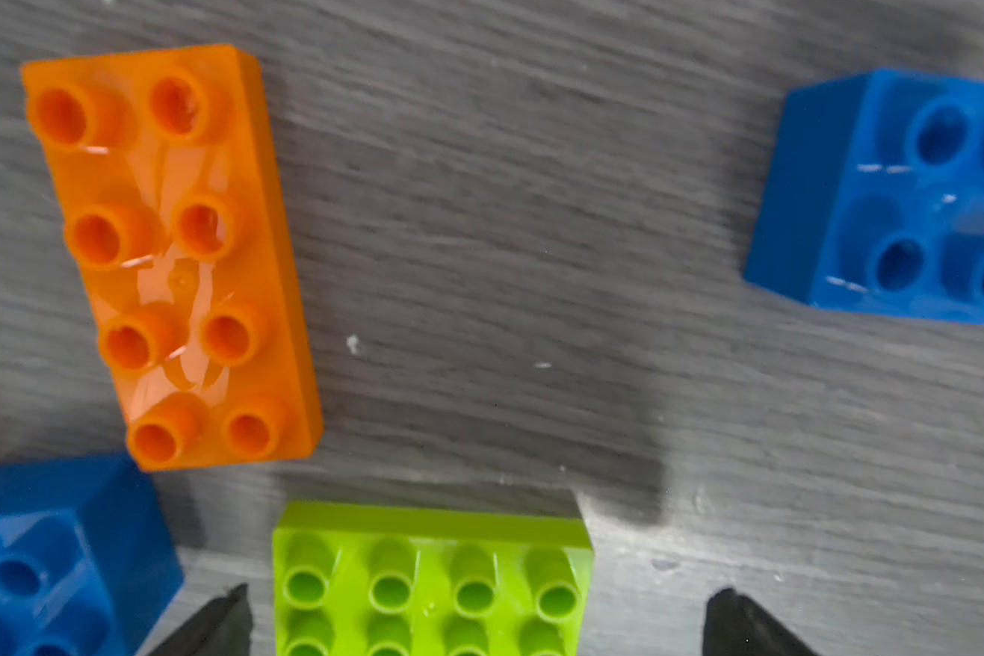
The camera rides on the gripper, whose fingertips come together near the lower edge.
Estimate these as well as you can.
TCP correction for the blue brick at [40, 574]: left by 6.8 cm; up by 2.2 cm
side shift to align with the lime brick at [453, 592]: left by 0.3 cm
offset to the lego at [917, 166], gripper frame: right by 6.1 cm; up by 7.8 cm; forward by 0.9 cm
